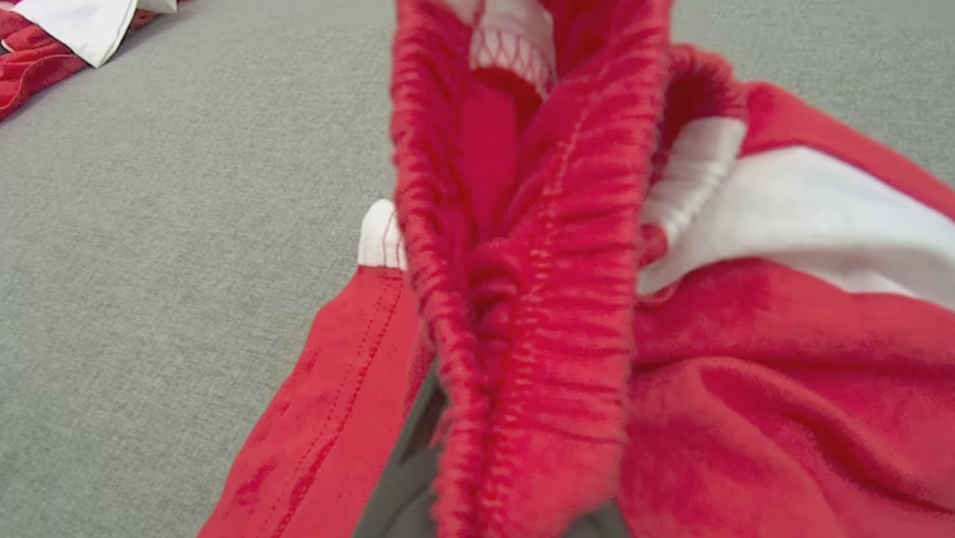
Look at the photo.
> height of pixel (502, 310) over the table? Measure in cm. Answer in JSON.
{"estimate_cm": 9.3}
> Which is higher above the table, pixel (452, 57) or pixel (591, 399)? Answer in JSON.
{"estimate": "pixel (452, 57)"}
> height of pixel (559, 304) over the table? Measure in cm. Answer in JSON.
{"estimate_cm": 9.5}
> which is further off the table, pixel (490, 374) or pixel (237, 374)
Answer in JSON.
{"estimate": "pixel (490, 374)"}
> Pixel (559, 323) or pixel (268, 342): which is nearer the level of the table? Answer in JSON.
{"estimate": "pixel (268, 342)"}
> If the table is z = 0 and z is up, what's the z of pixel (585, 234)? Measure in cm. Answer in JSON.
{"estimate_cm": 9.8}
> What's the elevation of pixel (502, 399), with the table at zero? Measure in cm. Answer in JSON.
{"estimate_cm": 9.1}
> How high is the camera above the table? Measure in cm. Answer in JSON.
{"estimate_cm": 15.9}
